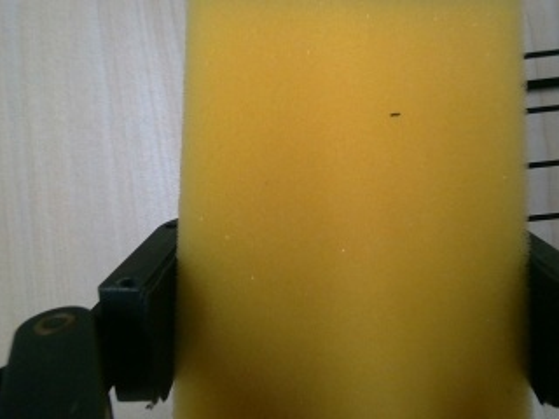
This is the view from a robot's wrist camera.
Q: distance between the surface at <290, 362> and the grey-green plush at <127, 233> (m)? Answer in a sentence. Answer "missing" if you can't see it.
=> missing
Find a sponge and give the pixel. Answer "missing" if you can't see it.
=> <348, 210>
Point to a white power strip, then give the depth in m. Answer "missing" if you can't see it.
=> missing
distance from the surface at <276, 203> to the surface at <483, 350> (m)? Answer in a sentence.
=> From the surface at <276, 203> to the surface at <483, 350> it is 0.043 m.
